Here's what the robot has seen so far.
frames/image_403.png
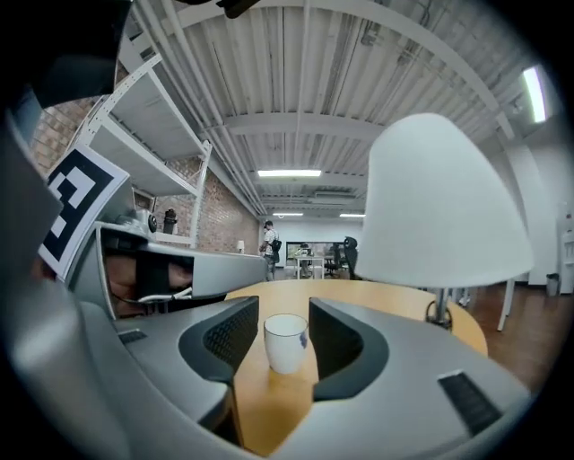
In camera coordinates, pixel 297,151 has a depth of 258 centimeters.
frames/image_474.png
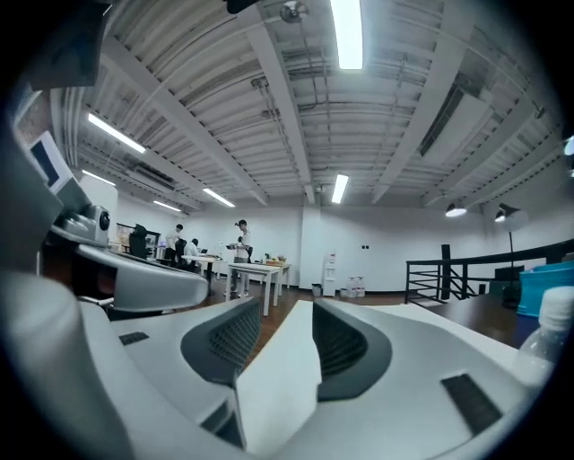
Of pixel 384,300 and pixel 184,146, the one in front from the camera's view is pixel 184,146.
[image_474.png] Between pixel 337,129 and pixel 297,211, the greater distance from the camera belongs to pixel 297,211.
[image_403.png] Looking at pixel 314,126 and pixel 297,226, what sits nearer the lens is pixel 314,126.
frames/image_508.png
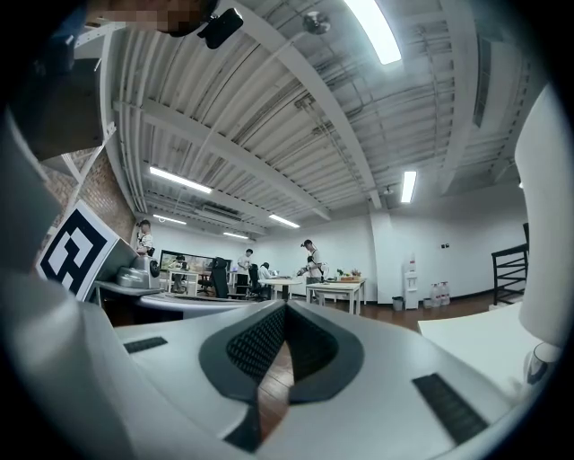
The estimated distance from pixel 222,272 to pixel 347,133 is 262 centimeters.
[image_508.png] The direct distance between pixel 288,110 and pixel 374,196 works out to 251 centimeters.
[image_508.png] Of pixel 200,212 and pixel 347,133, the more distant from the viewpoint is pixel 200,212.
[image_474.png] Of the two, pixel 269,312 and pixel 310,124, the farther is pixel 269,312.
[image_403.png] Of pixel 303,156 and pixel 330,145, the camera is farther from pixel 303,156.
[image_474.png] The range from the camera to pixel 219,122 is 177 centimeters.
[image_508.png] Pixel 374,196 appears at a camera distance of 275 centimeters.
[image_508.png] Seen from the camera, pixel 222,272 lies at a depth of 189 centimeters.
